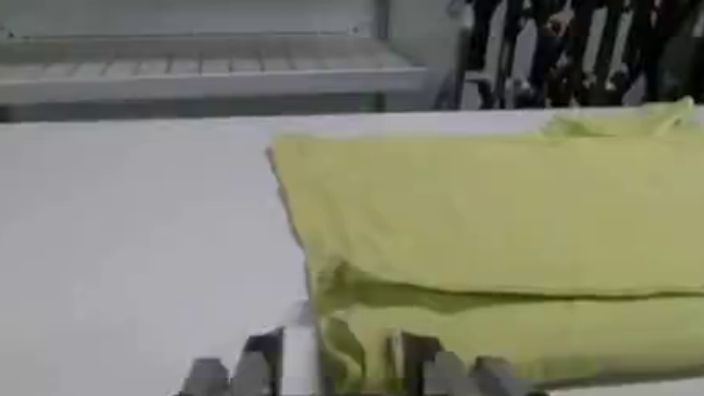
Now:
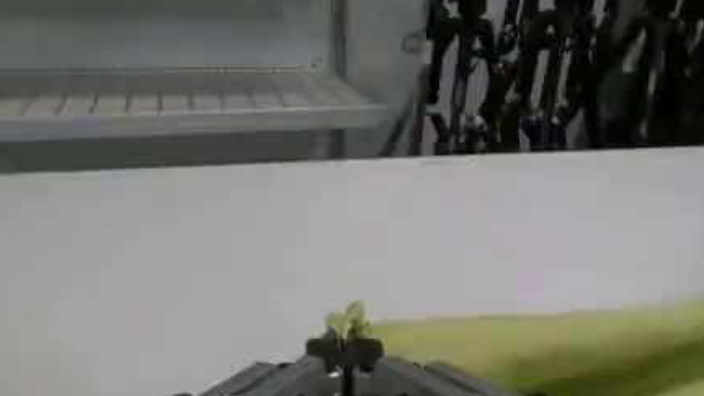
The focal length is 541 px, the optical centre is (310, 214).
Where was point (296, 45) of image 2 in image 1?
[340, 9]
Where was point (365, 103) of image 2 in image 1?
[405, 66]
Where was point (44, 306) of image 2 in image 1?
[68, 232]
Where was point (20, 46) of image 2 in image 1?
[72, 14]
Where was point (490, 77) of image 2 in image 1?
[539, 39]
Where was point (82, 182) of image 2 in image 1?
[115, 129]
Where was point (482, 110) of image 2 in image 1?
[530, 74]
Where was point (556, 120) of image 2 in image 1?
[612, 86]
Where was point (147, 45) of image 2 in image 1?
[193, 11]
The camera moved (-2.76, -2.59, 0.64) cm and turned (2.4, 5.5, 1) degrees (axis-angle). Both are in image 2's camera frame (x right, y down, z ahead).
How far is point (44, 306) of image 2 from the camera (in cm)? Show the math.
Match in image 1: (68, 232)
Lens distortion: small
With the camera's turn undone = (68, 232) rotated by (-2.4, -5.5, -1) degrees = (3, 261)
Shift in y = 261 − 306 = -45 px
Pixels from centre = 261 − 214 = 47 px
Depth = (focal length × move down − pixels from centre × move ahead) / shift = (541 × (-2.59) − 47 × 0.64) / (-45) = (-1401.19 − 30.08) / (-45) = -1431.27 / (-45) = 31.8 cm
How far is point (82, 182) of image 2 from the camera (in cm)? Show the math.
Match in image 1: (115, 129)
Lens distortion: small
With the camera's turn undone = (115, 129) rotated by (-2.4, -5.5, -1) degrees = (54, 153)
Shift in y = 153 − 182 = -29 px
Pixels from centre = 153 − 214 = -61 px
Depth = (focal length × move down − pixels from centre × move ahead) / shift = (541 × (-2.59) − (-61) × 0.64) / (-29) = (-1401.19 − (-39.04)) / (-29) = -1362.15 / (-29) = 47.0 cm
